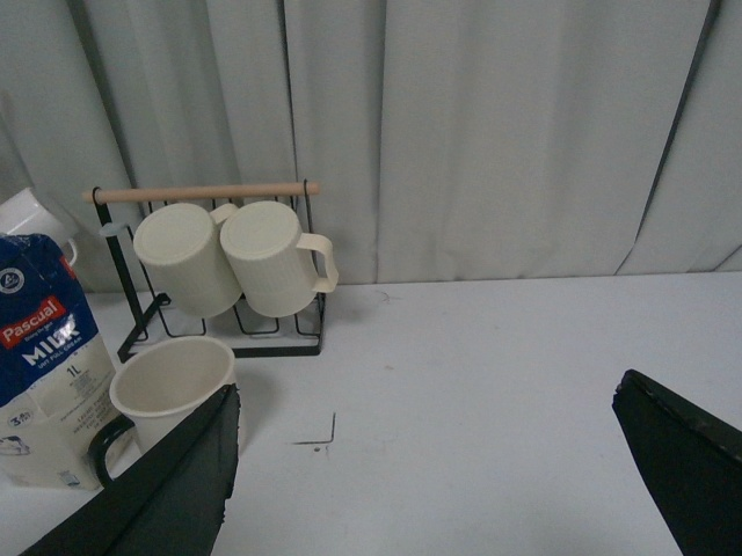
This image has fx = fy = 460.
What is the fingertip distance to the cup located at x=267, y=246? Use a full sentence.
The cup located at x=267, y=246 lies roughly 336 millimetres from the fingertips.
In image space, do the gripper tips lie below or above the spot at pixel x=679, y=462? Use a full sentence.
In the camera image, the gripper tips are above the spot at pixel x=679, y=462.
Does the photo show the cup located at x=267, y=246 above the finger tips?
Yes.
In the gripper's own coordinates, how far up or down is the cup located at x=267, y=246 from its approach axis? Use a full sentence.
The up/down move of the end effector in its own frame that lines it up with the cup located at x=267, y=246 is 109 millimetres down.
